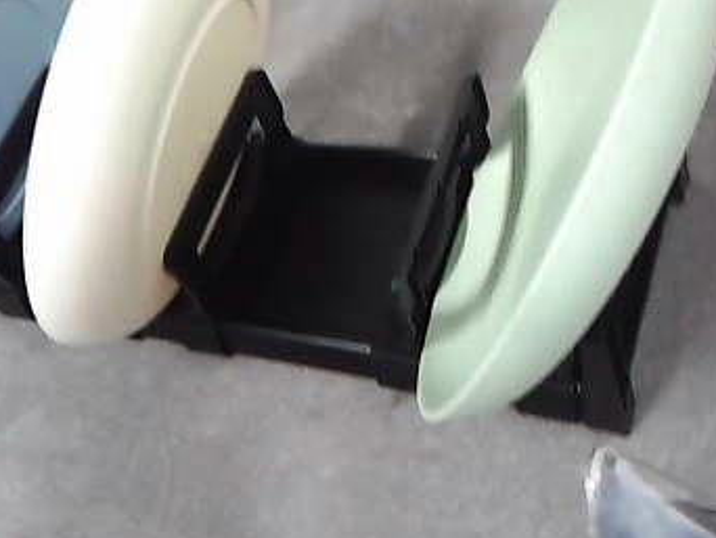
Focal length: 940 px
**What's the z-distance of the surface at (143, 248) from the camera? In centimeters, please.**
roughly 35.4 cm

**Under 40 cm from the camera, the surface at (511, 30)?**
no

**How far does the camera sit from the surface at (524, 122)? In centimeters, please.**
roughly 41.2 cm

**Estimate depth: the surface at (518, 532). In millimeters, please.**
roughly 357 mm

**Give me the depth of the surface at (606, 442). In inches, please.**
roughly 14.4 in

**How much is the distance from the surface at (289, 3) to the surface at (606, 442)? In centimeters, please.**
roughly 32.2 cm

